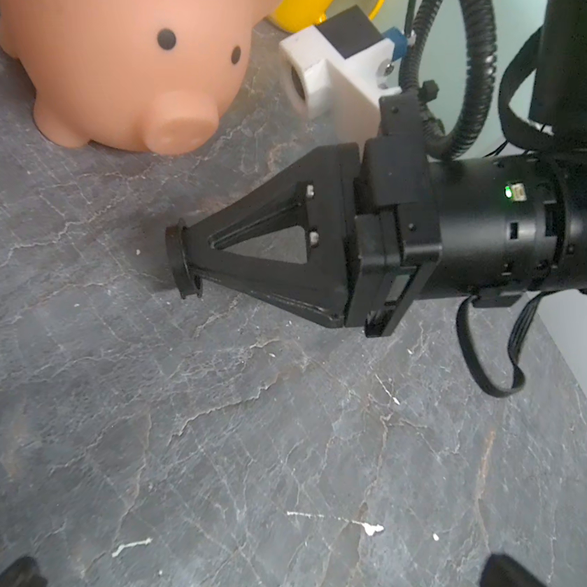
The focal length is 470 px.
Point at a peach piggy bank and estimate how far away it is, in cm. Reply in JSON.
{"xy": [133, 5], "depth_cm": 17.4}
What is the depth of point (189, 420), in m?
0.212
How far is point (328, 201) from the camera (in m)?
0.193
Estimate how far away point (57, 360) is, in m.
0.187
